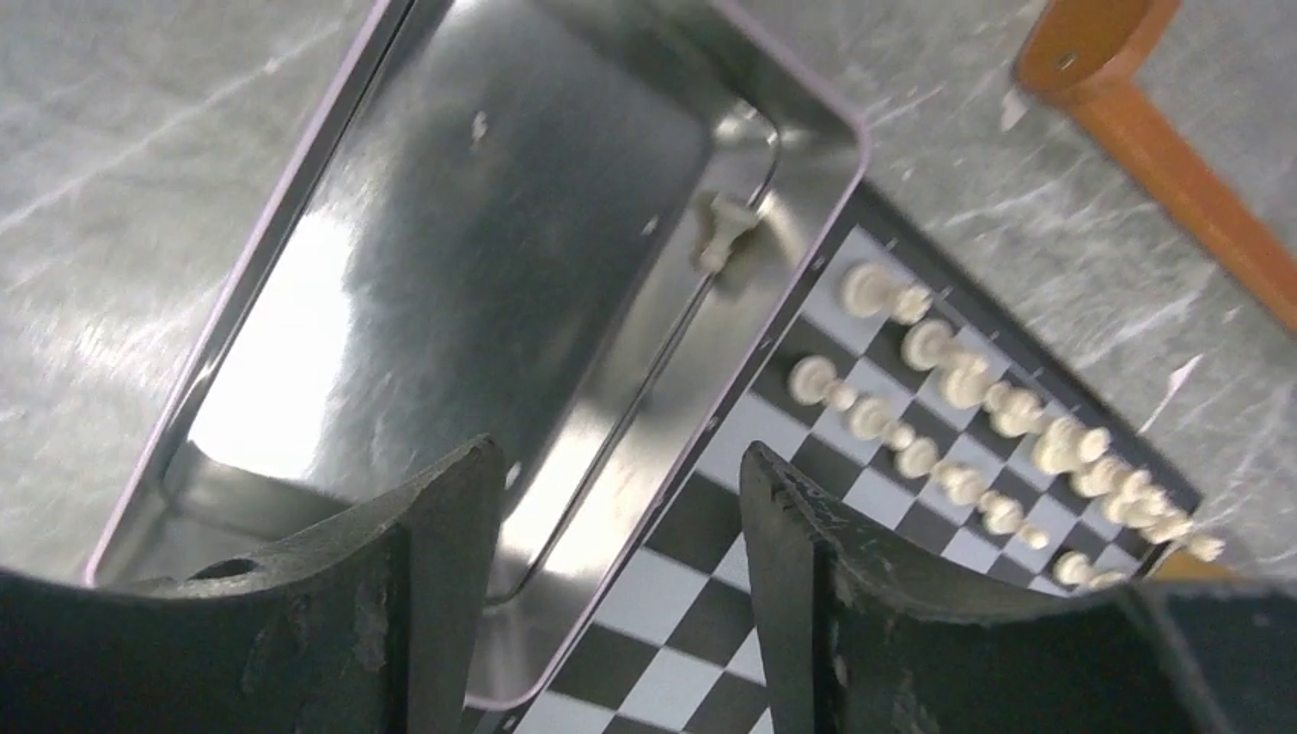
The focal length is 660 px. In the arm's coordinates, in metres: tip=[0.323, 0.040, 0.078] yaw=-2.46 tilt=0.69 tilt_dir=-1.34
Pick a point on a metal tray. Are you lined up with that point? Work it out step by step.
Metal tray: at (470, 294)
Where the gripper would land, going straight down: (555, 369)
Error right in the picture ≈ -0.025 m
Error up in the picture ≈ 0.026 m
Picture right, in the arm's axes = (cos(yaw), sin(yaw)) = (cos(-2.46), sin(-2.46)) = (-0.777, -0.630)
Picture up, in the arm's axes = (-sin(yaw), cos(yaw)) = (0.630, -0.777)
Move = error right * picture right + error up * picture up = -0.025 * (-0.777, -0.630) + 0.026 * (0.630, -0.777) = (0.036, -0.004) m
Goal = tip + move = (0.323, 0.040) + (0.036, -0.004) = (0.359, 0.036) m
Distance to move = sqrt(0.036^2 + (-0.004)^2) = 0.036 m
Lined up (within 0.02 m)? 0.036 >= 0.02, so no
